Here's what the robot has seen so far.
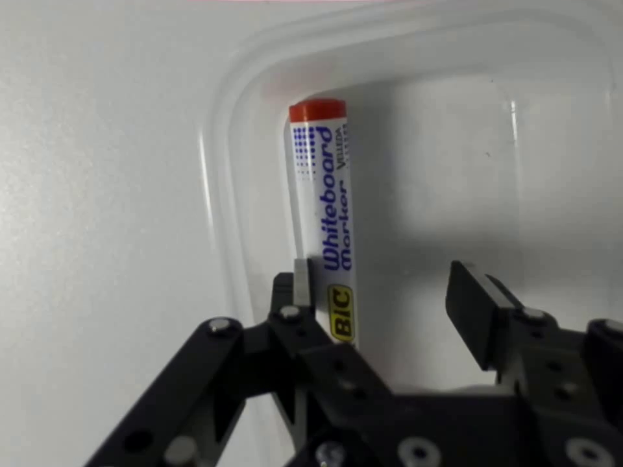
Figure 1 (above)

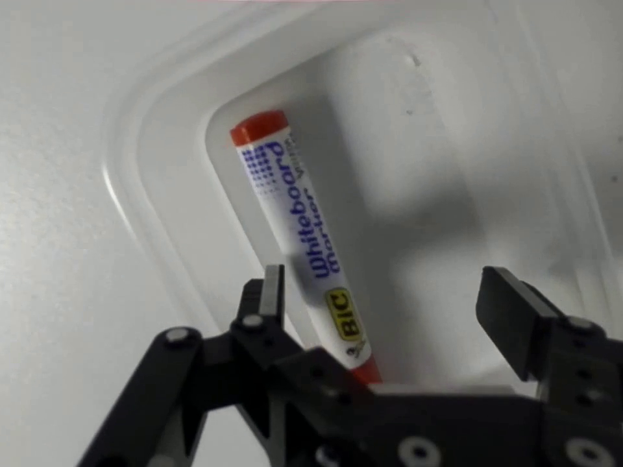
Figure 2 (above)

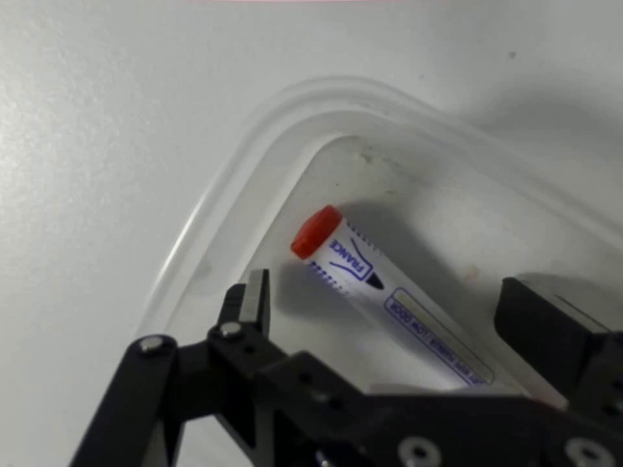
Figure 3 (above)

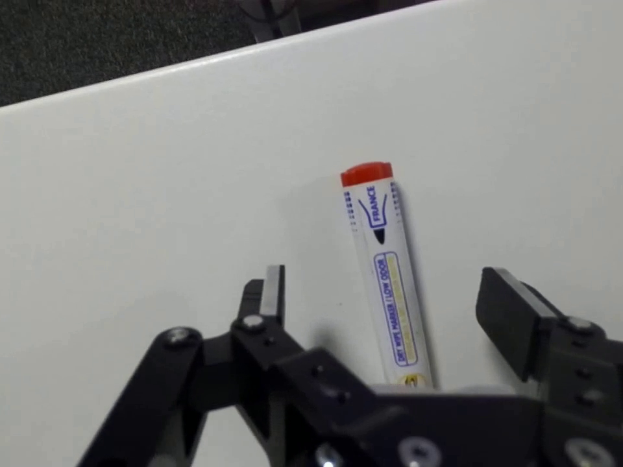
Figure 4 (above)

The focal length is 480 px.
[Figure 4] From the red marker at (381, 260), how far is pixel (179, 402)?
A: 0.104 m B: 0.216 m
A: 0.104 m
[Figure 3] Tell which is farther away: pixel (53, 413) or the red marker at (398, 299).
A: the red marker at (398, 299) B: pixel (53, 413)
B: pixel (53, 413)
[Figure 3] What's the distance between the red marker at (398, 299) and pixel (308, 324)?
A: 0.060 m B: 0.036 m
B: 0.036 m
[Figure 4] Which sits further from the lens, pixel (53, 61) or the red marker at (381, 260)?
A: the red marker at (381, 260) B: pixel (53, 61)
B: pixel (53, 61)
